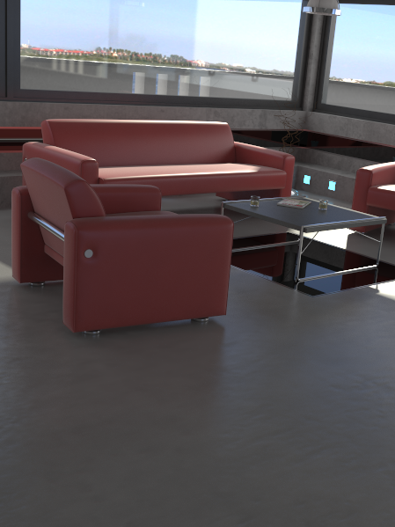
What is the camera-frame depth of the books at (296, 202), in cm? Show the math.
Edges: (277, 201), (309, 204)
Actual span parallel to the image plane ≈ 27.7 cm
Apparent span = √((309 - 277)² + (204 - 201)²) = 32 px
Focal length ≈ 780 px
Depth = focal length × actual span / apparent span = 780 × 27.7 / 32 = 675.2 cm
